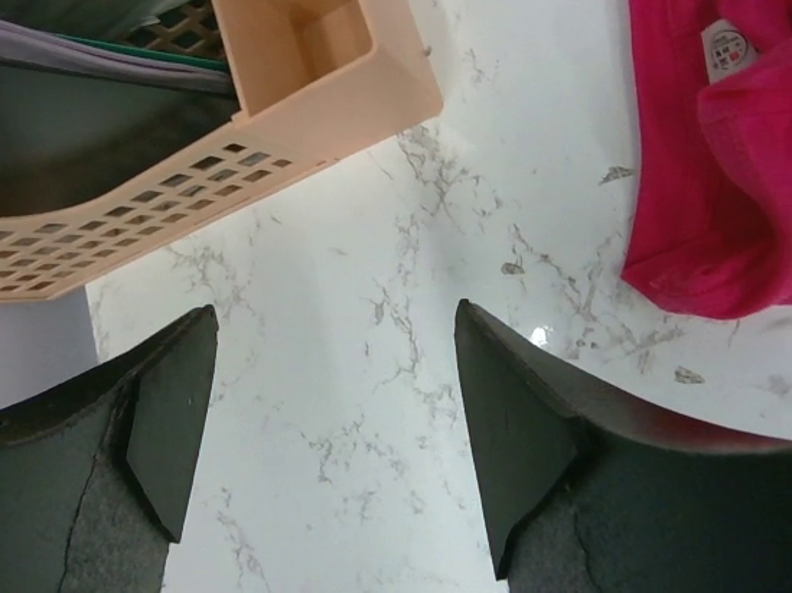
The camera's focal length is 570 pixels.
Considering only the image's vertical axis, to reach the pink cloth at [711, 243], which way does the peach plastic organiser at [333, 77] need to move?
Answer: down
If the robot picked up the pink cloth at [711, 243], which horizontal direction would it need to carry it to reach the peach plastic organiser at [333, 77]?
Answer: left
